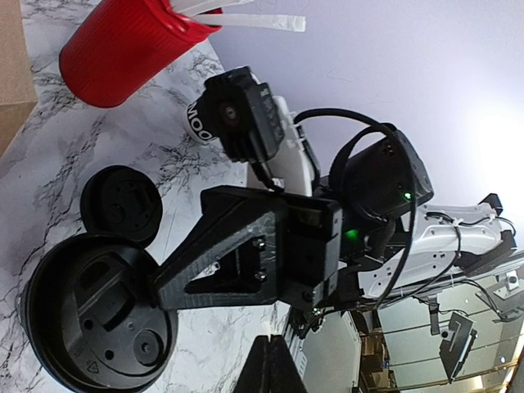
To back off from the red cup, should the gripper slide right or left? Right
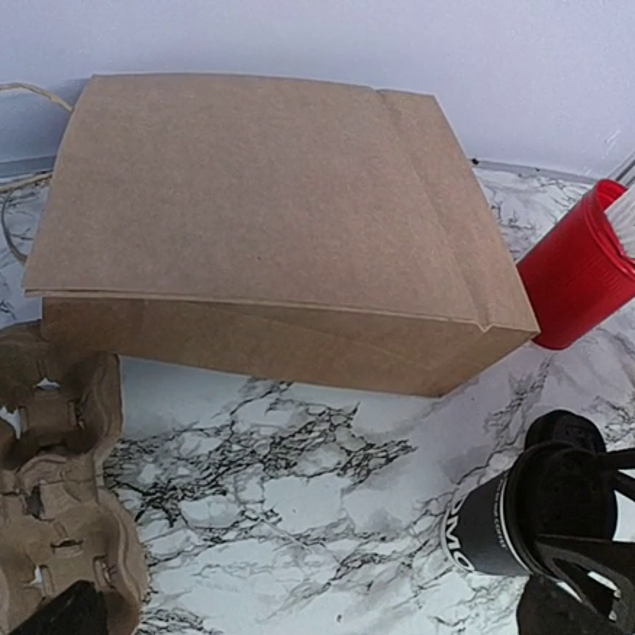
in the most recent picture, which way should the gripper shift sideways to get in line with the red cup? Right
